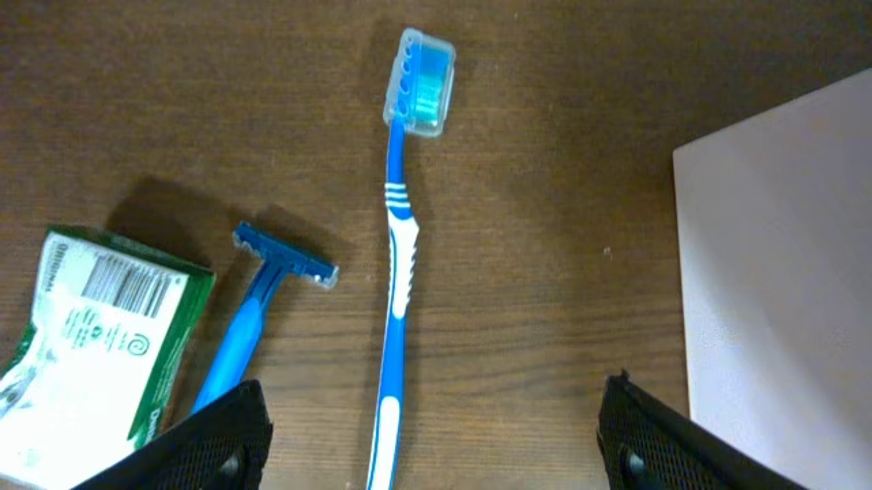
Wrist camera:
### If the arm adds an item to the right end of the row formed by the blue razor at column 286, row 260 and the small green packet at column 119, row 294, which one does it go next to, the blue razor at column 286, row 260 or the small green packet at column 119, row 294?
the blue razor

### Which direction, left or right from the camera's perspective, does the blue razor at column 286, row 260 travel if someone pushes it directly toward the toothbrush at column 423, row 74?
right

### Drawing a vertical divider line midway between the small green packet at column 119, row 294 and the toothbrush at column 423, row 74, which side of it is the toothbrush at column 423, row 74 on, left or right?
right

